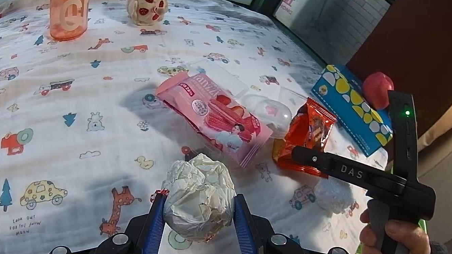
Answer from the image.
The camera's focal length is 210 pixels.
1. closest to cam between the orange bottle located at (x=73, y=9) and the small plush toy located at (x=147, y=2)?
The orange bottle
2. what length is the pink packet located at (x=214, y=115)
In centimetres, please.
Approx. 12.7 cm
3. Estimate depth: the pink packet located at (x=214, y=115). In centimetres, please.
Approx. 23.1 cm
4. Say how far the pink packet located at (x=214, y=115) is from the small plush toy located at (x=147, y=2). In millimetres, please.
Approx. 278 mm
